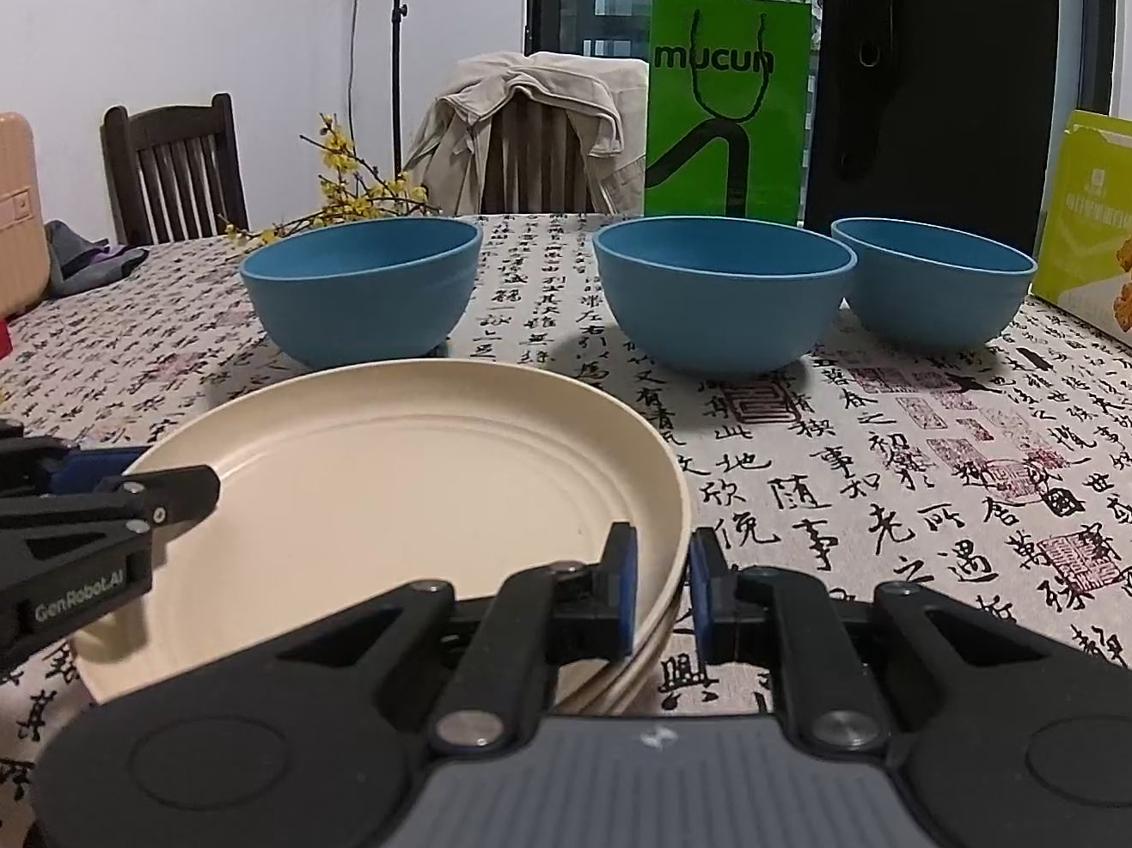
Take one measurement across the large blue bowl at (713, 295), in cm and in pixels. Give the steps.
Physical size ≈ 12.5 cm
Opposite edges: (602, 285), (838, 308)
Size in pixels = √((838 - 602)² + (308 - 285)²) = 237 px
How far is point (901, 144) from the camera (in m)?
0.605
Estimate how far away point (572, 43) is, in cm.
195.9
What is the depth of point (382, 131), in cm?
170.3
